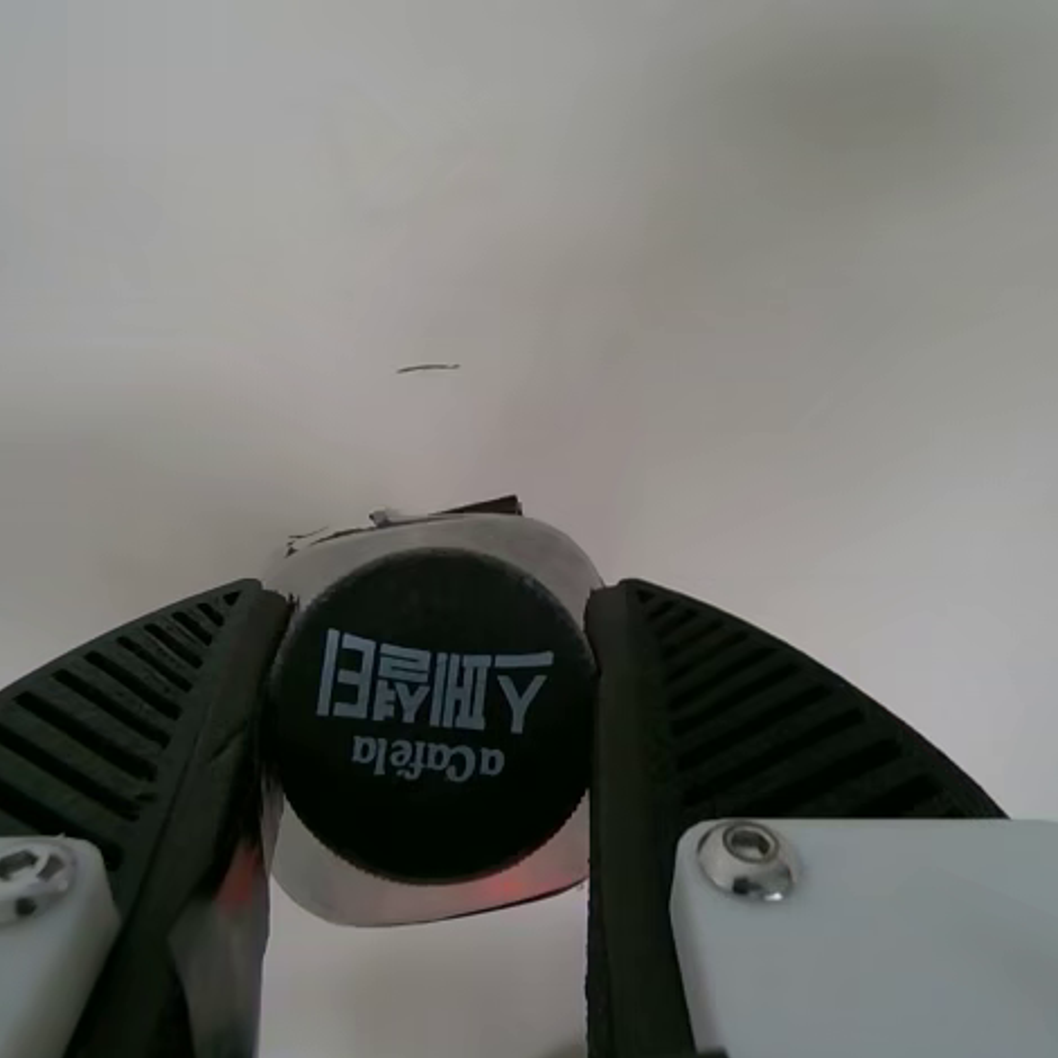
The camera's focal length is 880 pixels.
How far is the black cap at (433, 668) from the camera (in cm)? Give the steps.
Real size: about 3.8 cm
Endpoints: (433, 550), (433, 881)
Apparent size = 881 - 550 = 331 px
Depth = focal length * real size / apparent size = 880 * 3.8 / 331 = 10.1 cm
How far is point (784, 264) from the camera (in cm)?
36.0
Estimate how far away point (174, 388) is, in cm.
32.2
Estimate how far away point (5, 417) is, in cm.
31.3
